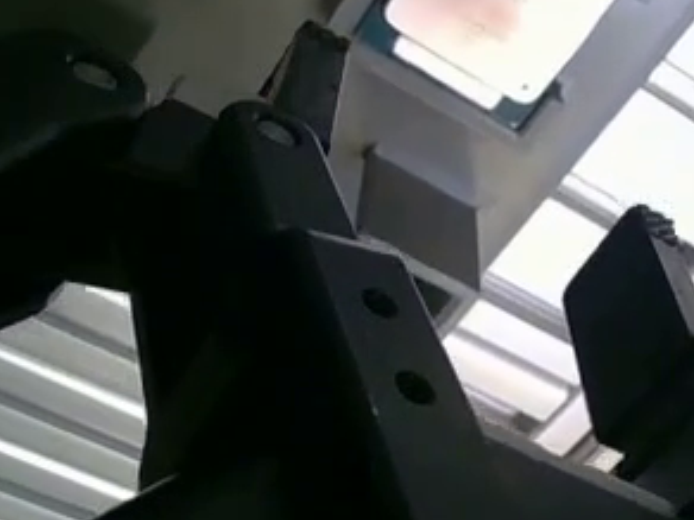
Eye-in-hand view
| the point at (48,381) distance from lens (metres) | 0.308 |
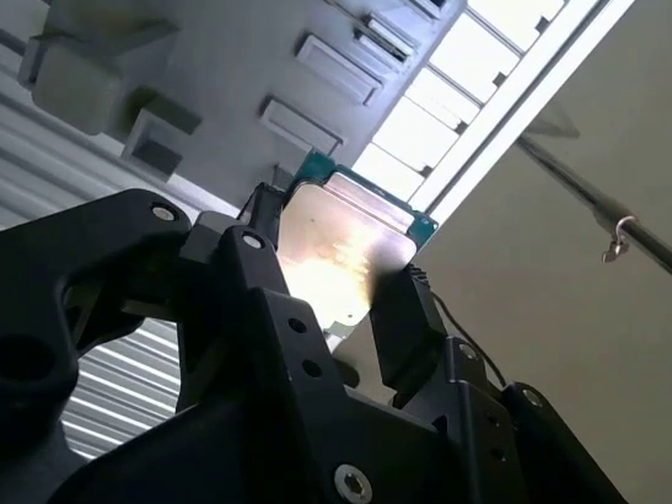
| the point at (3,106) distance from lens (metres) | 0.332 |
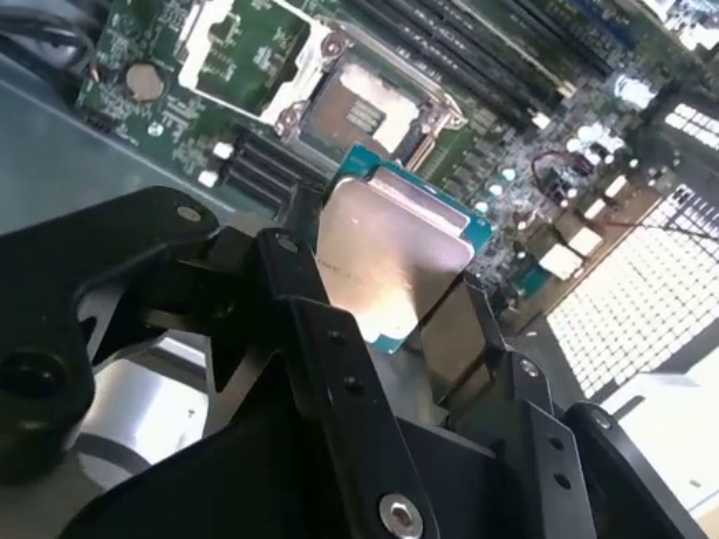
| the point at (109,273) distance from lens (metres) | 0.081 |
